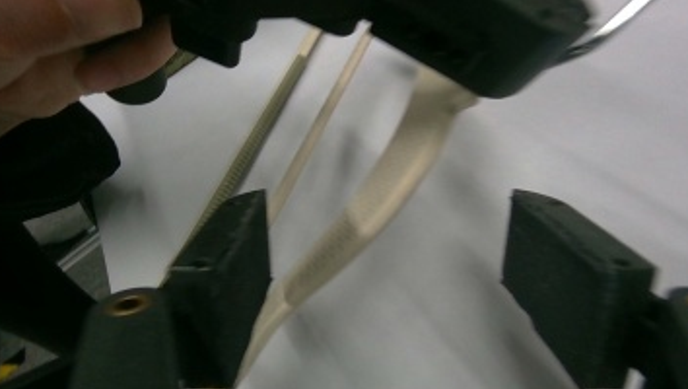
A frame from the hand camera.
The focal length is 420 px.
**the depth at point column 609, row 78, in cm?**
15.3 cm.

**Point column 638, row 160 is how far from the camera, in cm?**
13.2 cm.

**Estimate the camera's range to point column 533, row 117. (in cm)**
15.6 cm.

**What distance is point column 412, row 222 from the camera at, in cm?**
14.9 cm.

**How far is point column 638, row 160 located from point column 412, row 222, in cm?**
7.4 cm.

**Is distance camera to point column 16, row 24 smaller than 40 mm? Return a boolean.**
False

